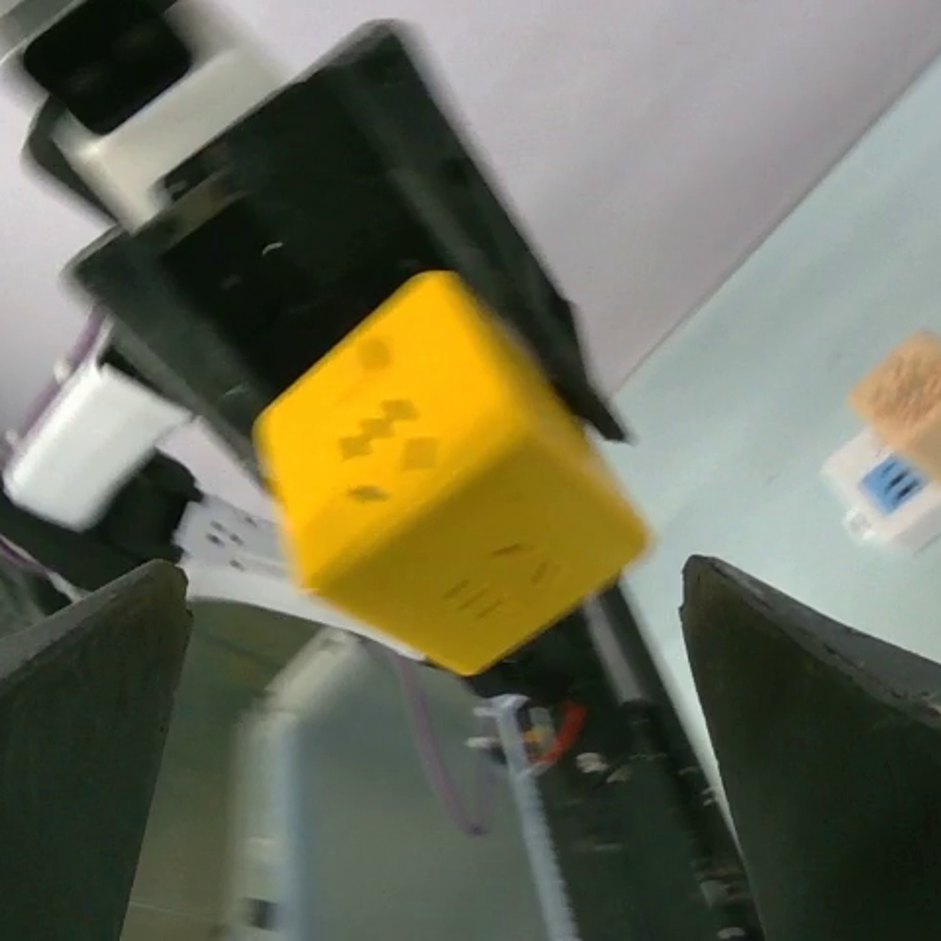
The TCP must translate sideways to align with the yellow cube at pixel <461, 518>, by 0.5 cm to the right.
